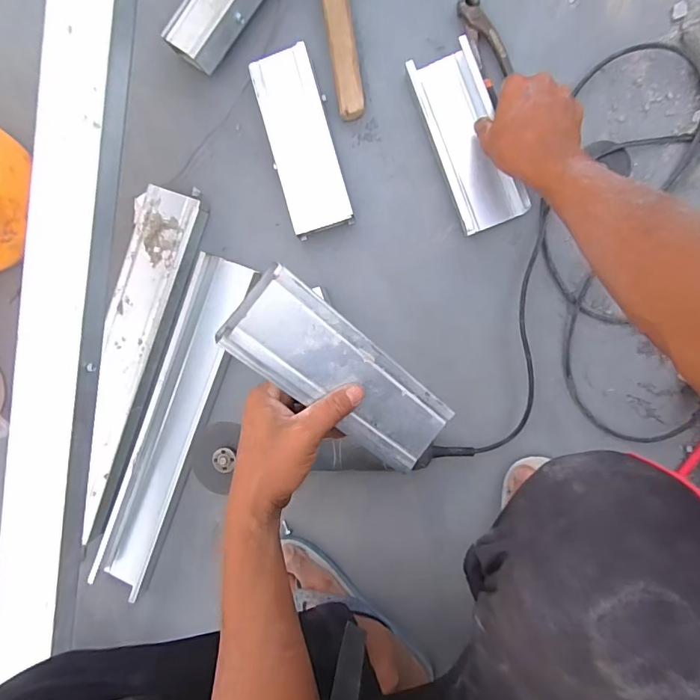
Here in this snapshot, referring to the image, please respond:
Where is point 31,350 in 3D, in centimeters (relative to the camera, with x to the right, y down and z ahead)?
(-34.3, 0.0, 47.3)

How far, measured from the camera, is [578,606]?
0.585 feet

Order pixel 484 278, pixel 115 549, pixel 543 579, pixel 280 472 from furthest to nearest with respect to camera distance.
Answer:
pixel 115 549, pixel 484 278, pixel 280 472, pixel 543 579

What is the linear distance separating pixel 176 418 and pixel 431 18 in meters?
0.64

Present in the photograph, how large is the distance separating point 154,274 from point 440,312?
0.39 meters

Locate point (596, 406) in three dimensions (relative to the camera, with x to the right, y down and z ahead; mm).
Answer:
(305, 70, 543)

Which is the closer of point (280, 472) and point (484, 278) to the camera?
point (280, 472)

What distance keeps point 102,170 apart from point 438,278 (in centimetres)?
39.8

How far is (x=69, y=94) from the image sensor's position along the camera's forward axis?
0.44 metres

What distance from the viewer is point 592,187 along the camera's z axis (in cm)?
35.8

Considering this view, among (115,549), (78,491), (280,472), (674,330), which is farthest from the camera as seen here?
(115,549)

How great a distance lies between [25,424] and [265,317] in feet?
1.12

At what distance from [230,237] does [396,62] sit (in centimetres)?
31.6

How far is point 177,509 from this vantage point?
62.3 centimetres

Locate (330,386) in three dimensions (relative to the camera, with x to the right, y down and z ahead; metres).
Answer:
(-0.017, 0.031, 0.371)

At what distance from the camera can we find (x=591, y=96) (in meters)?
0.53

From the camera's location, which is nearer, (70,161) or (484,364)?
(70,161)

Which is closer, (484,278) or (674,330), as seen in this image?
(674,330)

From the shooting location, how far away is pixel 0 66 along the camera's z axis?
27.55 inches

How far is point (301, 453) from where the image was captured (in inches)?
13.67

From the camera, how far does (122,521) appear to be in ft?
2.14

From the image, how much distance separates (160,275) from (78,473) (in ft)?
0.87

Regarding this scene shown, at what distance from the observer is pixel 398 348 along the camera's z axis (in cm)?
57.3
